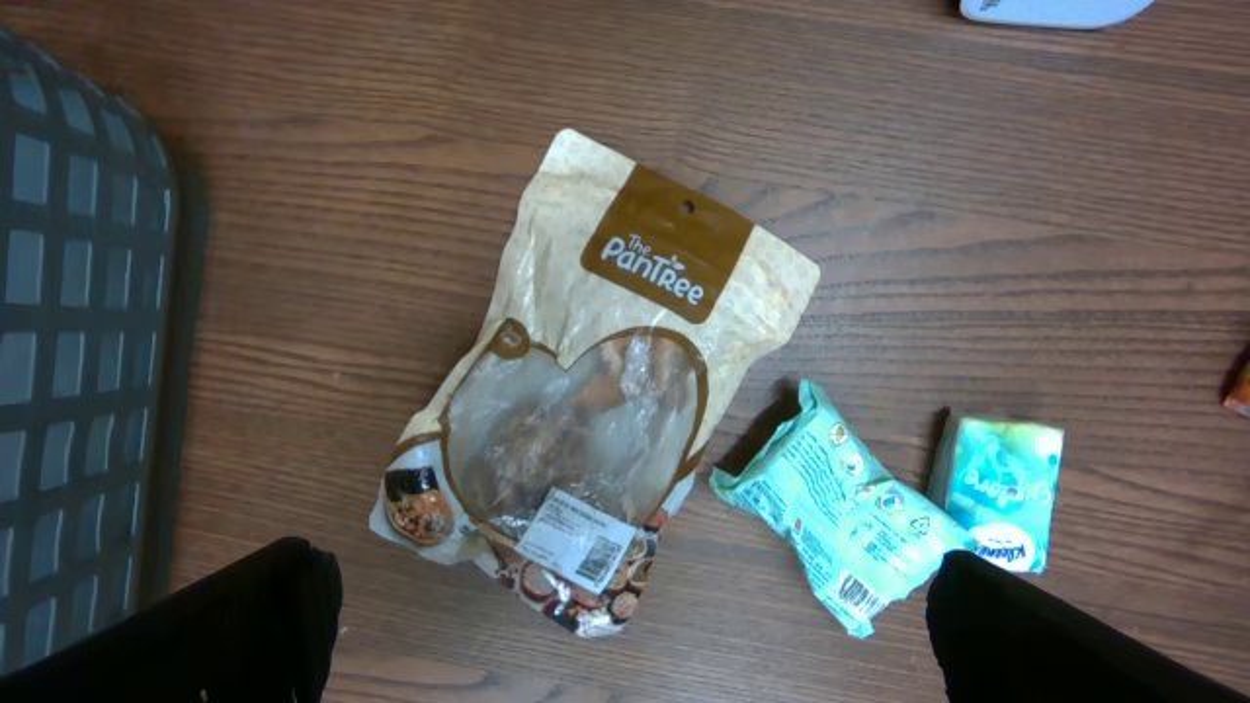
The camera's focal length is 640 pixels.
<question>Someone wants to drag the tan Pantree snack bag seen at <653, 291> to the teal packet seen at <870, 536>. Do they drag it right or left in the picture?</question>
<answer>right</answer>
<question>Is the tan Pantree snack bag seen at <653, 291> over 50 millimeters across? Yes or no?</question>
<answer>yes</answer>
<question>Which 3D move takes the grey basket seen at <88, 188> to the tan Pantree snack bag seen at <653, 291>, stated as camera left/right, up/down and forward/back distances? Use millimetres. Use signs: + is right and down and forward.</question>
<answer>226, 36, 56</answer>
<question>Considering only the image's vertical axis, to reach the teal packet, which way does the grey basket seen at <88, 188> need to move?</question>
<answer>down</answer>
